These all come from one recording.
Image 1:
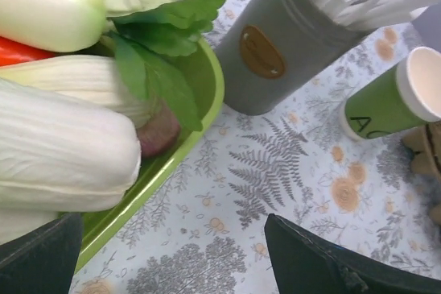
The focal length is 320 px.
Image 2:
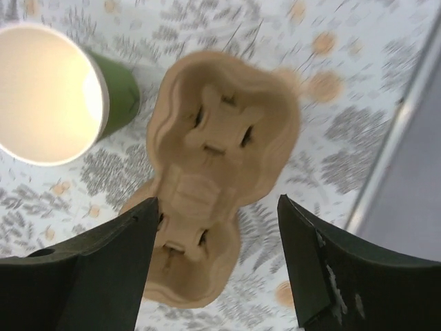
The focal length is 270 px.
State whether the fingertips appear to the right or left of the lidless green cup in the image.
Right
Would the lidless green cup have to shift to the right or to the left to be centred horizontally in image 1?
Left
